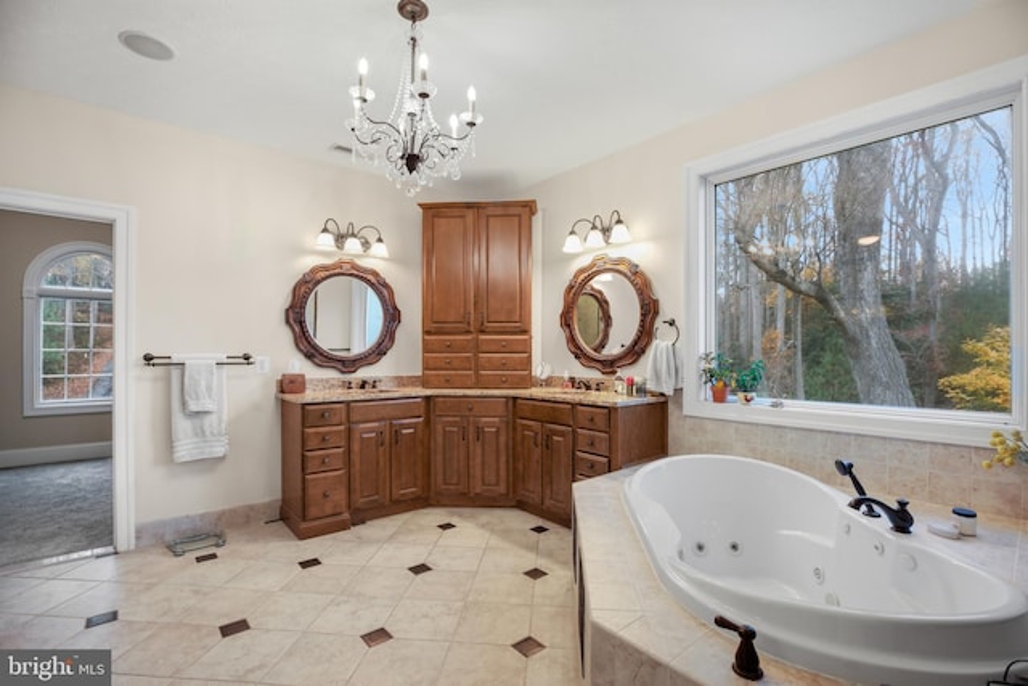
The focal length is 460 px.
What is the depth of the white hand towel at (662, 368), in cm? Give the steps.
Edge pixels: (665, 340), (663, 394)
True span ≈ 35.5 cm
Span in pixels = √((665 − 663)² + (394 − 340)²) = 54 px
Depth = focal length × true span / span in pixels = 460 × 35.5 / 54 = 302.4 cm
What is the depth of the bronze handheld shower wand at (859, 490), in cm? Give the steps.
Edge pixels: (838, 458), (871, 517)
True span ≈ 28.2 cm
Span in pixels = √((871 − 838)² + (517 − 458)²) = 68 px
Depth = focal length × true span / span in pixels = 460 × 28.2 / 68 = 190.8 cm
